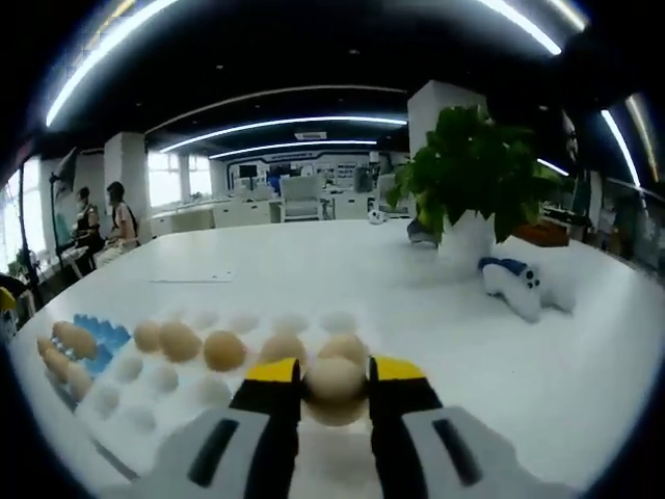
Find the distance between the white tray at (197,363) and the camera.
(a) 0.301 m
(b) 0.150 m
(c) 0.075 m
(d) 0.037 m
b
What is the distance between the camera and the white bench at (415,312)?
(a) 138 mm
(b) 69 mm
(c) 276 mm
c
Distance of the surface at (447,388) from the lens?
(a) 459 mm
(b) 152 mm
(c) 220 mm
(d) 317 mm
b
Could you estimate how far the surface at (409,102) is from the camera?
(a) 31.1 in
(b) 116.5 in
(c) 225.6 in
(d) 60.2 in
b
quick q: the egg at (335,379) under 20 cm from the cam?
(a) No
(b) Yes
b
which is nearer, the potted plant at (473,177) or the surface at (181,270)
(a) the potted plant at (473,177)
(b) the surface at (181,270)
a
